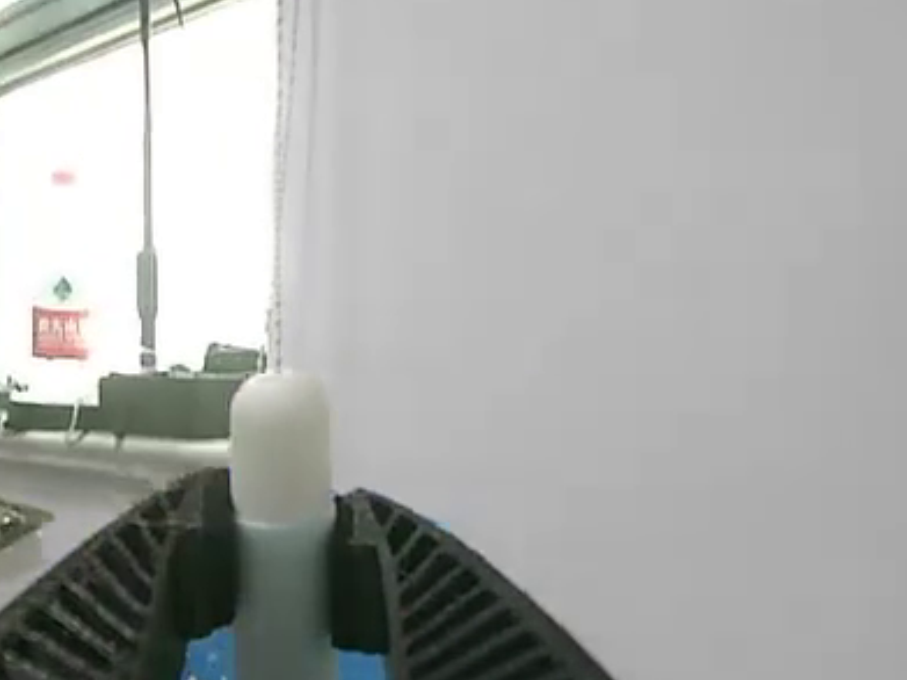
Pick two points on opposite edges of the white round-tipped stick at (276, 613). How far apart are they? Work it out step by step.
Physical span ~ 1.1 cm
Endpoints: (235, 614), (327, 612)
Span in the image = sqrt((327 - 235)**2 + (614 - 612)**2) = 92 px
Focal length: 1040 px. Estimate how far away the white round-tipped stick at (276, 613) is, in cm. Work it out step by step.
Depth = focal length * physical span / span in the image = 1040 * 1.1 / 92 = 12.4 cm
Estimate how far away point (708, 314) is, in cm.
51.9
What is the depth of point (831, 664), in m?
0.46
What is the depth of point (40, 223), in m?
1.01
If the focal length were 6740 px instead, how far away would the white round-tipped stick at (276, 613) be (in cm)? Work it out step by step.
Depth = focal length * physical span / span in the image = 6740 * 1.1 / 92 = 80.6 cm
